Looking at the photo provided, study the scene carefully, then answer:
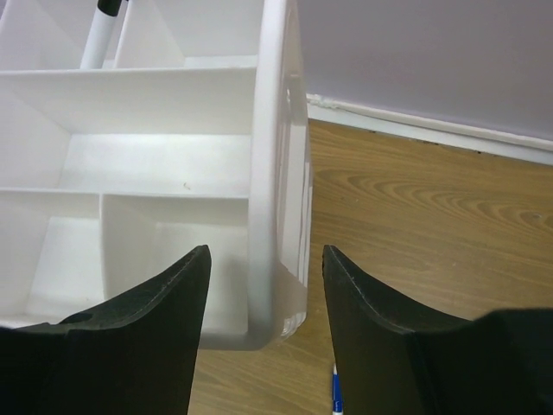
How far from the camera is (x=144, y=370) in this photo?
7.9 cm

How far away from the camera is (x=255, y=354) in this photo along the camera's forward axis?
34.4 cm

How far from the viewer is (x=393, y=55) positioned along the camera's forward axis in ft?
1.07

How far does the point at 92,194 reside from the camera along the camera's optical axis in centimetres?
13.5

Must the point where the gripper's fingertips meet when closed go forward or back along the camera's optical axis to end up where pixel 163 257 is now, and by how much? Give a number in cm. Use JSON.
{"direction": "forward", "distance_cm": 1.8}

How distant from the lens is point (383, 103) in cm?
40.1

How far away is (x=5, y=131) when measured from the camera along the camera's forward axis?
0.514 feet

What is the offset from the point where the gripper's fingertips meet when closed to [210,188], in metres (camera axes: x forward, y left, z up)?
(0.025, 0.029, 0.031)

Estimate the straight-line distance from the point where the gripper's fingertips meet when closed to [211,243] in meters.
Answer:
0.03

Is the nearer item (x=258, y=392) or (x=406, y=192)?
(x=258, y=392)

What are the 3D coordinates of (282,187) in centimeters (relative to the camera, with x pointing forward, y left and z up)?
(14.4, -0.1, 0.9)

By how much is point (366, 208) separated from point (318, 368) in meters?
0.17

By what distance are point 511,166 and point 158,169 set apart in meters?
0.37

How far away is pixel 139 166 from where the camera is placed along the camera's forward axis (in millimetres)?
181

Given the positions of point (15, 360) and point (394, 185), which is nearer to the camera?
point (15, 360)

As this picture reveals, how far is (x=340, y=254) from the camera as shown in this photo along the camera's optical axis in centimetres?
13.1

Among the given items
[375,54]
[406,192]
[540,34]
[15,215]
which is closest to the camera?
[15,215]

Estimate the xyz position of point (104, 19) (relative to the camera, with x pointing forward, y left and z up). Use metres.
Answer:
(0.147, 0.076, 0.083)

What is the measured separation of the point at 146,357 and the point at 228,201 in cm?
6.4

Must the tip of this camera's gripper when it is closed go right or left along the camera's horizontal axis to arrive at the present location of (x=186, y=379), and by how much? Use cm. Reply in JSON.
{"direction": "left", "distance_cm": 2.5}

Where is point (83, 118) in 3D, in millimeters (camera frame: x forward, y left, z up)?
(175, 102, 47)

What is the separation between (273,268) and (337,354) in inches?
1.48

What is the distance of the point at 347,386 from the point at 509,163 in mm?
364

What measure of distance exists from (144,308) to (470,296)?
34.0cm

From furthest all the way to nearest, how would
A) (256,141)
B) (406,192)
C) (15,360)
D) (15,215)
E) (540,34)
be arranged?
1. (406,192)
2. (540,34)
3. (15,215)
4. (256,141)
5. (15,360)

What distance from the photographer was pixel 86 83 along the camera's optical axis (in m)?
0.15
